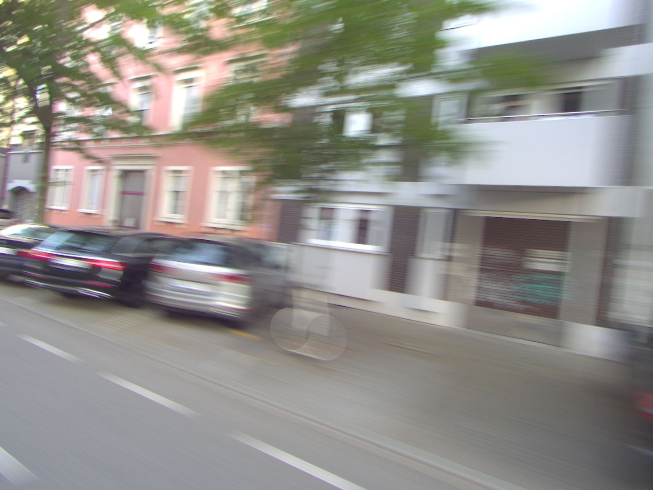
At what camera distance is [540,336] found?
8.87 m

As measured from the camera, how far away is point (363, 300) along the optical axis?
11012mm

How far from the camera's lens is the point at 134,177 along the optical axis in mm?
18229

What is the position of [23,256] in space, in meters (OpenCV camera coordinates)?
(-6.20, 0.22, 8.14)

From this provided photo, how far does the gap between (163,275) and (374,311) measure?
5.88 metres

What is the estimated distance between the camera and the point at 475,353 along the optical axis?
754 centimetres

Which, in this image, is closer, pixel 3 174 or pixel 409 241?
pixel 409 241

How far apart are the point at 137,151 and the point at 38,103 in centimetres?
602

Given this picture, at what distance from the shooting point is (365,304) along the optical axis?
10990 millimetres

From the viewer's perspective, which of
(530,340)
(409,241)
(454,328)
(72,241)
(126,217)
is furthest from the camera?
(126,217)

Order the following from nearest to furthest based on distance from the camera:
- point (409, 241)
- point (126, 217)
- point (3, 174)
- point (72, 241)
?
point (72, 241)
point (409, 241)
point (126, 217)
point (3, 174)

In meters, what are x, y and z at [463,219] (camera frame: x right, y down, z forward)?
(3.32, -0.58, 9.84)

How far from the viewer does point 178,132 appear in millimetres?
7271

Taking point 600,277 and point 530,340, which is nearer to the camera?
point 600,277

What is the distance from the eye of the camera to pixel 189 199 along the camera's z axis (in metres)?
14.9

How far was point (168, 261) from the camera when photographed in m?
6.79

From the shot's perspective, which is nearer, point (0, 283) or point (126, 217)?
point (0, 283)

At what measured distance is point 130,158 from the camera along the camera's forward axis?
16.9 metres

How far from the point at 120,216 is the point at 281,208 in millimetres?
9309

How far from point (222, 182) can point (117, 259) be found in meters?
7.57

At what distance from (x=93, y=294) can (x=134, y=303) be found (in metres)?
0.86

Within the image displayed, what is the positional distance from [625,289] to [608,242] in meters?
0.95

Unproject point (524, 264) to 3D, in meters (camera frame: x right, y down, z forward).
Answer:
(4.49, 0.43, 9.18)
